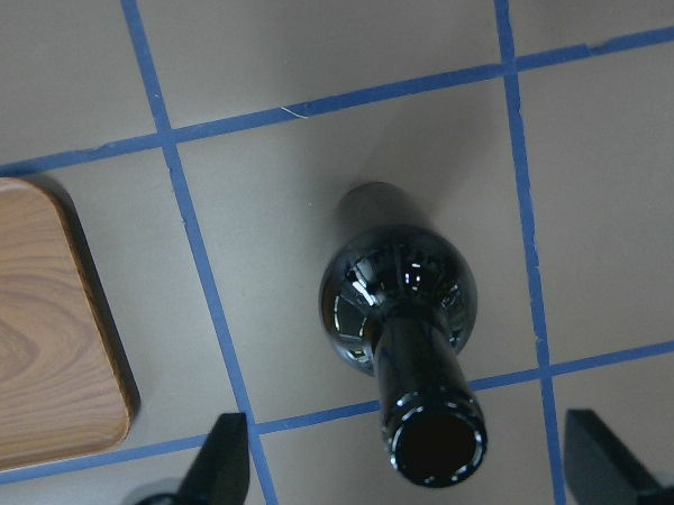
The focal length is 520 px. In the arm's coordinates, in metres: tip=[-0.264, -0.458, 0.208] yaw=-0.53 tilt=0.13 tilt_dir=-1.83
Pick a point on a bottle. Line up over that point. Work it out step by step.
Bottle: pixel (398, 292)
Where the gripper would land: (402, 424)
Offset right in the image ≈ 0.005 m
Offset up in the image ≈ 0.021 m
Image right, in the arm's axes = (cos(yaw), sin(yaw)) = (cos(-0.53), sin(-0.53)) = (0.863, -0.506)
Image up, in the arm's axes = (-sin(yaw), cos(yaw)) = (0.506, 0.863)
Move = offset right × image right + offset up × image up = 0.005 × (0.863, -0.506) + 0.021 × (0.506, 0.863) = (0.015, 0.016) m
New position = tip + move = (-0.264, -0.458) + (0.015, 0.016) = (-0.249, -0.442) m
Length of the move = √(0.015² + 0.016²) = 0.022 m
Lined up to begin with (within 0.02 m)? 0.022 ≥ 0.02, so no
